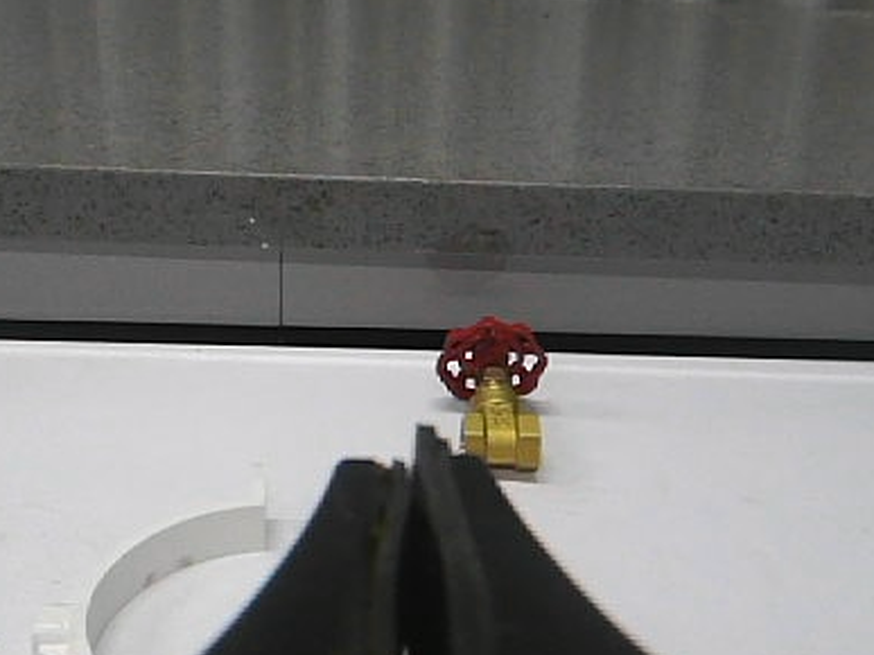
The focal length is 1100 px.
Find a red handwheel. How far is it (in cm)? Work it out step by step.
Position in the image: (507, 346)
Opposite edges: (438, 360), (544, 352)
Span in the image = √((544 − 438)² + (360 − 352)²) = 106 px
Real span ≈ 5.0 cm
Distance = focal length × real span ÷ span in the image = 1100 × 5.0 ÷ 106 = 51.9 cm
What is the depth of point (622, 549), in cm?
44.0
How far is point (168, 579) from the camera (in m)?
0.42
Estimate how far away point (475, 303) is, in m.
0.60
